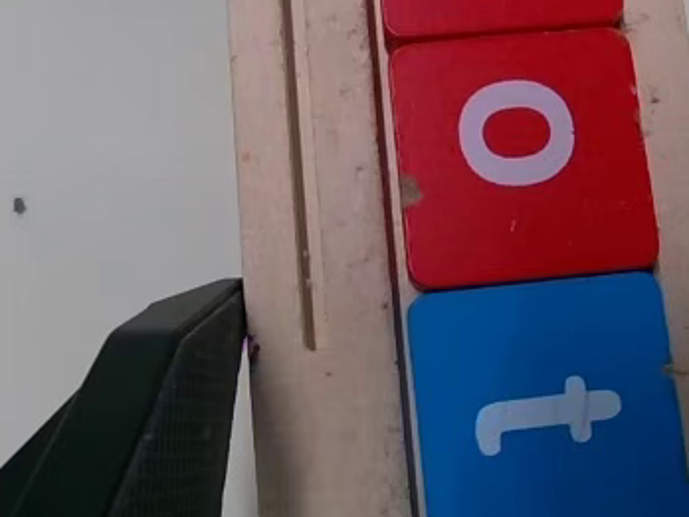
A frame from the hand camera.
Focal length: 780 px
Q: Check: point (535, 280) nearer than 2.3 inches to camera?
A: No
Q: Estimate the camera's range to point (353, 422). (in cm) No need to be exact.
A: Roughly 9 centimeters.
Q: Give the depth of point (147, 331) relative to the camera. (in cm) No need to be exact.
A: 8 centimeters from the camera.
